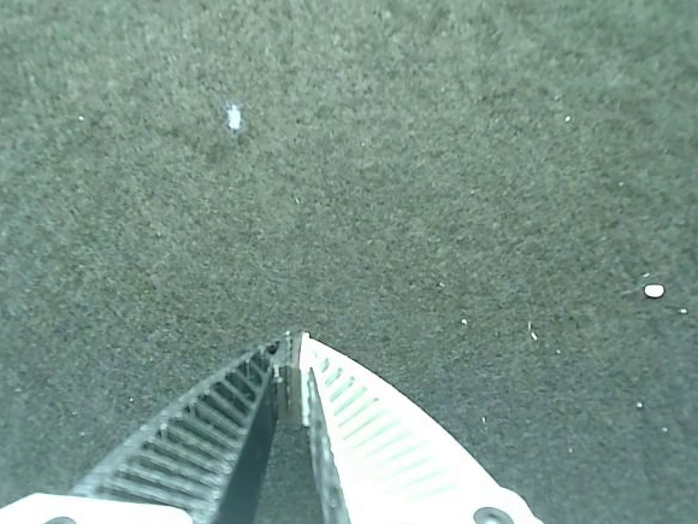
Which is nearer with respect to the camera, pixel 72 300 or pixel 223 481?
pixel 223 481

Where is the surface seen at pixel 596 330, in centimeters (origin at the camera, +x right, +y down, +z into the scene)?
(5.7, 1.6, 12.9)

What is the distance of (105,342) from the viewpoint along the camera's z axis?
0.14 m

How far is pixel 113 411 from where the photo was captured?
5.40 inches

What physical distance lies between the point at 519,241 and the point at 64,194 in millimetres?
116

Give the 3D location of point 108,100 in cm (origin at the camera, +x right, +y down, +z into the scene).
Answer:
(-6.3, -4.2, 14.2)

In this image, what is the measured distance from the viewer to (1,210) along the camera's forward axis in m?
0.14

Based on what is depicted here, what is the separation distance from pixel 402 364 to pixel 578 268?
0.154ft

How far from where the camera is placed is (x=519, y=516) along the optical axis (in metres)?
0.07

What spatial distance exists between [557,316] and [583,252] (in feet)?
0.05

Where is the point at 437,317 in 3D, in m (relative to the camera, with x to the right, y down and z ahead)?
(0.021, 0.013, 0.132)

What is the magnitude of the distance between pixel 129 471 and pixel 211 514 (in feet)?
0.05

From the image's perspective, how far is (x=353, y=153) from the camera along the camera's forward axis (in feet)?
0.45

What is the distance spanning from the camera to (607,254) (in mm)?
130

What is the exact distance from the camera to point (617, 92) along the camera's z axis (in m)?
0.13

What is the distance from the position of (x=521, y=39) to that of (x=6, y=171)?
5.36 inches

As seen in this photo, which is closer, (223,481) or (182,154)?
(223,481)

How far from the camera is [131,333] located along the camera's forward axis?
5.43 inches

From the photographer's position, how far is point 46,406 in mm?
139

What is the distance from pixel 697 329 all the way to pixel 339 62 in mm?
105
